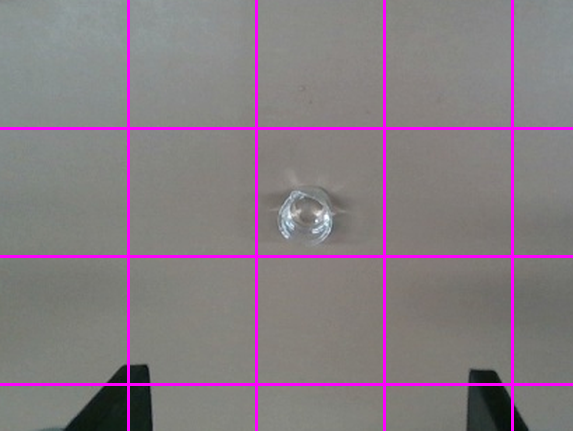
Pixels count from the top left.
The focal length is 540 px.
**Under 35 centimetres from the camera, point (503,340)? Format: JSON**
{"result": false}

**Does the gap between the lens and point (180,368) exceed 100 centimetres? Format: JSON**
{"result": false}

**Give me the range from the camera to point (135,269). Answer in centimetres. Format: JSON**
{"result_cm": 58.0}

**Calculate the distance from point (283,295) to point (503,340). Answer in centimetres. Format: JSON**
{"result_cm": 23.5}

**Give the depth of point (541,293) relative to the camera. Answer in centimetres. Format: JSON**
{"result_cm": 53.8}

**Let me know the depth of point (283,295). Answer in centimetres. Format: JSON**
{"result_cm": 56.9}

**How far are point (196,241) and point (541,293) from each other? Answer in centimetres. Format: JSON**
{"result_cm": 35.8}

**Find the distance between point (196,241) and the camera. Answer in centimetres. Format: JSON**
{"result_cm": 56.6}

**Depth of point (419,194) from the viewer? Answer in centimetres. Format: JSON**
{"result_cm": 52.9}

